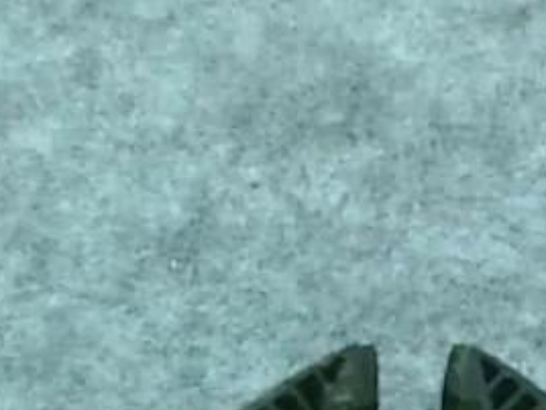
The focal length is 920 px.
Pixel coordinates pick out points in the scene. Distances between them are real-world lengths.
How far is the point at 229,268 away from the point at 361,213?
2.4cm

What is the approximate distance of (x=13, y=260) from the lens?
16.9 centimetres

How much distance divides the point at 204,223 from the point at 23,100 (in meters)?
0.04

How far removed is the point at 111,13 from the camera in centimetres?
17.2

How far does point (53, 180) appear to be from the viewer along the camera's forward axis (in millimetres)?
170

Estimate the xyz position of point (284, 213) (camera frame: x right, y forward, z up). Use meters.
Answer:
(0.002, 0.157, -0.001)

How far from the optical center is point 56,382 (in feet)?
0.54

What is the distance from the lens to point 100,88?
170mm

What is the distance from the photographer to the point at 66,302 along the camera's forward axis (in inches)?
6.50

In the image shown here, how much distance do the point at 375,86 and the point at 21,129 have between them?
0.06 m

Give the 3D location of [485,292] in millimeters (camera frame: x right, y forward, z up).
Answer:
(34, 145, -14)

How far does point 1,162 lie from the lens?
0.17 metres

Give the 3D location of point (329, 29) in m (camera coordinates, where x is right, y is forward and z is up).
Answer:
(0.010, 0.160, 0.030)

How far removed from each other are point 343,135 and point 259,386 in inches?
1.73

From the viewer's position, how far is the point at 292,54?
16.1 centimetres

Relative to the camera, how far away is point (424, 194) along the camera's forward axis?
150mm
